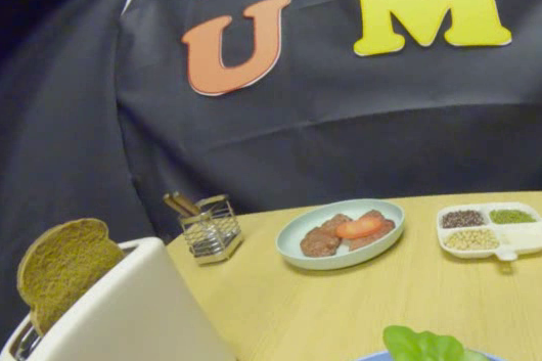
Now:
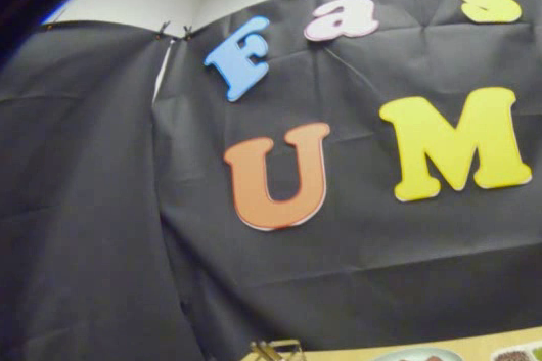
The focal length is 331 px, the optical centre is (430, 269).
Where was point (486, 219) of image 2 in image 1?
[455, 77]
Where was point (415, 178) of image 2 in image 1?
[377, 34]
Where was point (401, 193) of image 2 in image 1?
[360, 48]
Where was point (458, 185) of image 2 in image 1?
[425, 41]
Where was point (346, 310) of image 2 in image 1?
[295, 172]
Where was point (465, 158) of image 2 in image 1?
[436, 17]
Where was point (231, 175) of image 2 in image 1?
[187, 53]
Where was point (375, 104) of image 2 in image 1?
out of view
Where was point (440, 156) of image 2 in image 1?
[407, 15]
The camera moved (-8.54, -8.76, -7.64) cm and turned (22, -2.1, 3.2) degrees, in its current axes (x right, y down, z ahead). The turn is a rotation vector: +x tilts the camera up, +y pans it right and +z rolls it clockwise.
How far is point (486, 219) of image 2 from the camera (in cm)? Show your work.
In image 1: (455, 77)
Lens distortion: too large to triangulate
Depth by eye ≈ 84.3 cm
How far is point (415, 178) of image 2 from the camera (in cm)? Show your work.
In image 1: (377, 34)
Lens distortion: too large to triangulate
Depth by eye ≈ 83.0 cm
